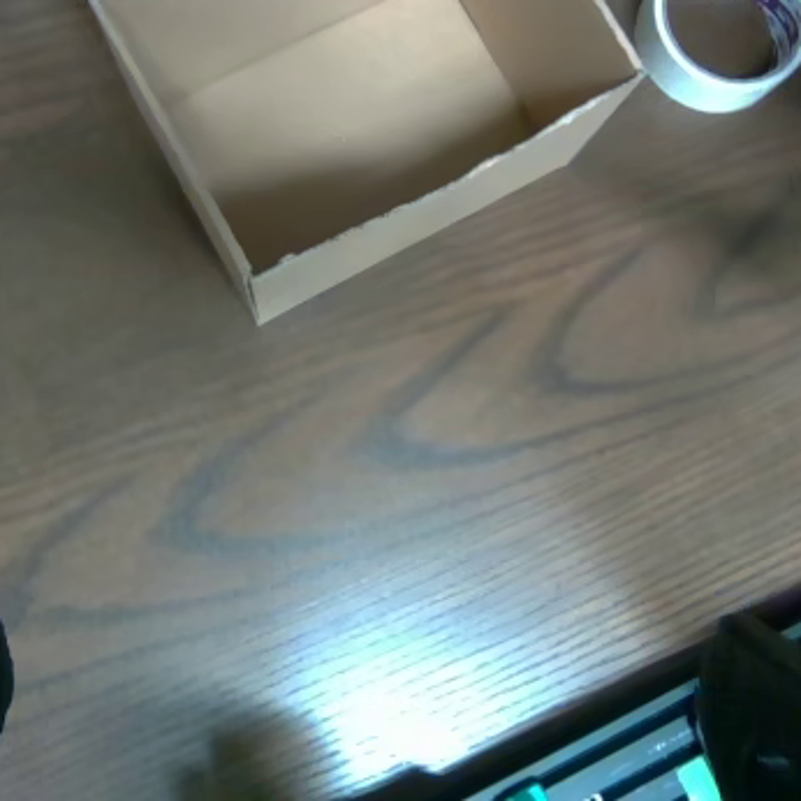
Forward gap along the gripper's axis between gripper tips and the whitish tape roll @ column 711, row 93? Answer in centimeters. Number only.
36.3
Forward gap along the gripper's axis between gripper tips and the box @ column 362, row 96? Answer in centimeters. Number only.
36.6
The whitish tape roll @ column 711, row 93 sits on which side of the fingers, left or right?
right
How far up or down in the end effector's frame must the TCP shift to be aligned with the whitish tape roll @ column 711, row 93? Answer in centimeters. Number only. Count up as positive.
3.6
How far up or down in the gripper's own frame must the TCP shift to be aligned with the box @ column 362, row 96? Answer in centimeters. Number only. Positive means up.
3.4
